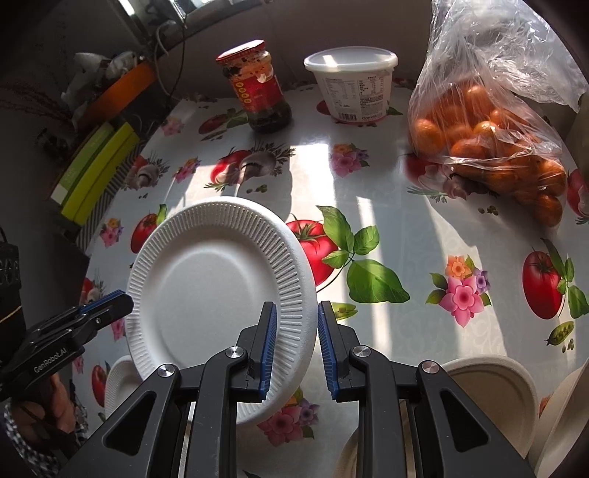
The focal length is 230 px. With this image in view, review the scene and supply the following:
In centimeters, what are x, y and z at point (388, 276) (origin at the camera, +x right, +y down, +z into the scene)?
(7.4, 2.1, 16.5)

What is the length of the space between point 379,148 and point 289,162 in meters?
0.107

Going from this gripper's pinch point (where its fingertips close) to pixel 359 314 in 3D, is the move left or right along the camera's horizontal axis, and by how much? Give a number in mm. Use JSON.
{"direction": "right", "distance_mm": 48}

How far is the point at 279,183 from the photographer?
0.242m

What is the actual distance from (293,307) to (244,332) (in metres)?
0.038

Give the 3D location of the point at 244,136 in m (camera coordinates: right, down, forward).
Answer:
(-0.076, -0.177, 0.315)

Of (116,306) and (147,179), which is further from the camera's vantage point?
(147,179)

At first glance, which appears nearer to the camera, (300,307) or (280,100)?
(300,307)

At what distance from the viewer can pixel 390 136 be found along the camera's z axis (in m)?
0.233

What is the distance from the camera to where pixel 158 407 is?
48 millimetres

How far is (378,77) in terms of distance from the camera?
18.7 cm

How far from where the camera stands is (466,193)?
0.172 meters

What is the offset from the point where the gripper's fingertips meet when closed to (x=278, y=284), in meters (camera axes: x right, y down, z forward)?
(-0.011, -0.015, 0.011)

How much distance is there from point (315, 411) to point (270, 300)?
93mm

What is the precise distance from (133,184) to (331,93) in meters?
0.376

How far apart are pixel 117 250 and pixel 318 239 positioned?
0.333m

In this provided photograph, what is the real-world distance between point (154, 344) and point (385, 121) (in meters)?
0.361

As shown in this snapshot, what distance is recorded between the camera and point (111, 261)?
11.40 inches

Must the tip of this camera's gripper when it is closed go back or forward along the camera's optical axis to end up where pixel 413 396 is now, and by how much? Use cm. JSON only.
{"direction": "back", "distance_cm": 6.6}

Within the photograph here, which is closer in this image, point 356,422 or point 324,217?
point 356,422

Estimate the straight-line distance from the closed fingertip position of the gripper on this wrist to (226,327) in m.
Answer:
0.054

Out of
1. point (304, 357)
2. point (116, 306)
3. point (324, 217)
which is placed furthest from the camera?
point (324, 217)

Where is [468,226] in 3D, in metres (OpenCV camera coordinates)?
(0.157, -0.021, 0.159)

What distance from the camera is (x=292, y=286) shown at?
134mm

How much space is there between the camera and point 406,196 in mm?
191

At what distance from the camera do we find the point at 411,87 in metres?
0.279

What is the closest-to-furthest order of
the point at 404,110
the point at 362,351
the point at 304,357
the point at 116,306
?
the point at 362,351
the point at 304,357
the point at 116,306
the point at 404,110
